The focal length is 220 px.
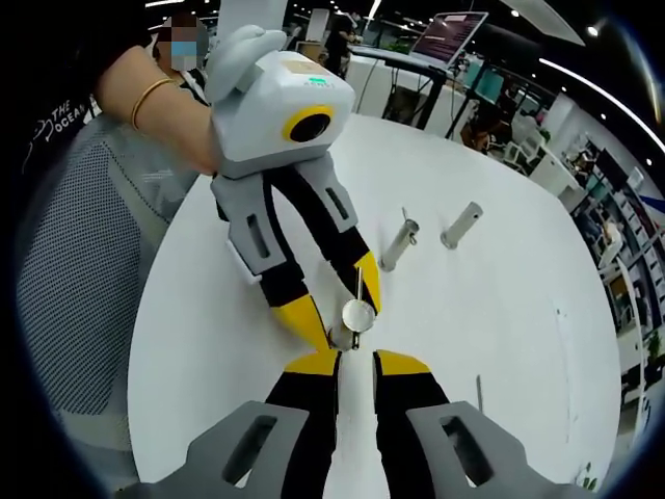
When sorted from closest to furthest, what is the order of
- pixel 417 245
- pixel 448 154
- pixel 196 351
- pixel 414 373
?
pixel 414 373 → pixel 196 351 → pixel 417 245 → pixel 448 154

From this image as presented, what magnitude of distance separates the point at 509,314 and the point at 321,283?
0.24m

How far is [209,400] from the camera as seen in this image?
0.390ft

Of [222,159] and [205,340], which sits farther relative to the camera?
[205,340]

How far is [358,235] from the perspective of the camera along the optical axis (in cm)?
15.8

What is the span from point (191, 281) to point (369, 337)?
17.1 cm

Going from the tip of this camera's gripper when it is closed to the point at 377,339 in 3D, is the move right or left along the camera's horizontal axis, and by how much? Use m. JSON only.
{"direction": "right", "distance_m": 0.023}

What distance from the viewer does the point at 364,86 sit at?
1.42 m

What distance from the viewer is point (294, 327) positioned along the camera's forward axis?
4.86 inches

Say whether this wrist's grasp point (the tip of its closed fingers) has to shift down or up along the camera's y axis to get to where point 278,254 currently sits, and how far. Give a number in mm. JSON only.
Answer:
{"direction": "up", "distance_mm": 62}

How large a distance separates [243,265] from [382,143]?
1.183ft

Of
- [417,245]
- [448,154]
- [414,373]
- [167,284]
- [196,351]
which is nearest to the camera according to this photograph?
[414,373]

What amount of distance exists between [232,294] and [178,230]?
0.11 metres

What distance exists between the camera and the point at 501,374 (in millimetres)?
173

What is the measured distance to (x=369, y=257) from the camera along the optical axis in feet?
0.52

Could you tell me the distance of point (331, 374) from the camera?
0.08m

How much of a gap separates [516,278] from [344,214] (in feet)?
0.94

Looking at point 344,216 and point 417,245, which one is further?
point 417,245

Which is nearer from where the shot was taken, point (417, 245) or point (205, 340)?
point (205, 340)

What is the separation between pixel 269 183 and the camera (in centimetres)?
13.2

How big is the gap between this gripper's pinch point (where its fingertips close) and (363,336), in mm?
54

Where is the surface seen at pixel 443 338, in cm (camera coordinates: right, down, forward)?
(9.4, 8.2, 18.9)

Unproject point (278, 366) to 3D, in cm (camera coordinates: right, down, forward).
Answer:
(-5.2, 8.7, 15.0)

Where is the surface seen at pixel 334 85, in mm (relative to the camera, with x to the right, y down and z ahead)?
(-6, -80, 83)

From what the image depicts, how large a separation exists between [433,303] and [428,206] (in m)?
0.15

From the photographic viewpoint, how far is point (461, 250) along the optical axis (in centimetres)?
26.0

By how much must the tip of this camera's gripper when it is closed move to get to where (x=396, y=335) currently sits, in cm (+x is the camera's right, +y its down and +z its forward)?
(4.0, 1.0, 5.8)
